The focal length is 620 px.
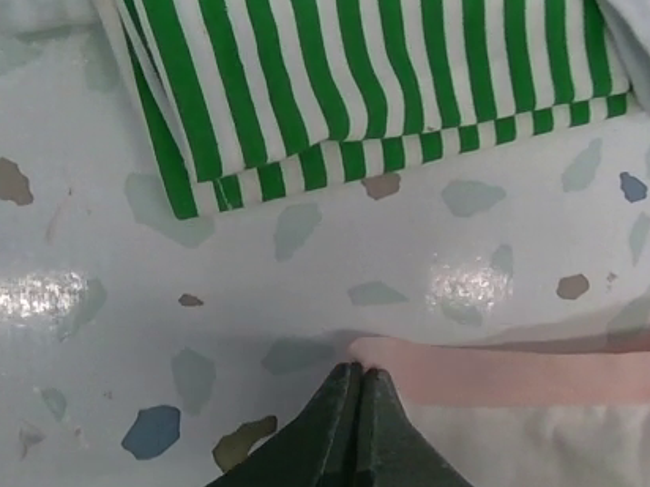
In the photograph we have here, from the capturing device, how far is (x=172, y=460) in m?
0.155

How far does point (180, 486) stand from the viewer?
0.157 m

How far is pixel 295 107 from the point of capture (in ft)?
0.412

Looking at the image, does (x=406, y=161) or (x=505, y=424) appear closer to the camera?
(x=406, y=161)

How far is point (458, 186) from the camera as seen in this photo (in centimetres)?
15.1

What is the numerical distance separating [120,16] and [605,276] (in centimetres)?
13.6

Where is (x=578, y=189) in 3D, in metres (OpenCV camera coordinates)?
(0.067, -0.014, 0.158)

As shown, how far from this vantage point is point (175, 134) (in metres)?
0.123

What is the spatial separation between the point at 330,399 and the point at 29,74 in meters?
0.086

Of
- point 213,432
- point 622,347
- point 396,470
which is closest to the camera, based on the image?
point 396,470

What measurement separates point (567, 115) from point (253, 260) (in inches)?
3.25

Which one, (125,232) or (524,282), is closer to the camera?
(125,232)

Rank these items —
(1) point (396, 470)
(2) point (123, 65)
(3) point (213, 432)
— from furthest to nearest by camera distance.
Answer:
(3) point (213, 432) → (2) point (123, 65) → (1) point (396, 470)

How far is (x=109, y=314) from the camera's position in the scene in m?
0.142

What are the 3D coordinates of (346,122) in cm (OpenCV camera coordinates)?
(0.5, -2.5, 12.8)

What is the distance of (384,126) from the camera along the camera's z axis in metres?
0.133

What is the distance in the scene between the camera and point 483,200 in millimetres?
154

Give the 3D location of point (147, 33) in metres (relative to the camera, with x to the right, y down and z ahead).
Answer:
(-0.031, -0.037, 0.114)

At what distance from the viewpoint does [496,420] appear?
0.168 m

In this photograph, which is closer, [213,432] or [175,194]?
[175,194]

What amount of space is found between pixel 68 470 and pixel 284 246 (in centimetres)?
7.4

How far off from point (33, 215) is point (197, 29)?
0.172ft

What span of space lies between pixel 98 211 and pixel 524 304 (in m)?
0.109
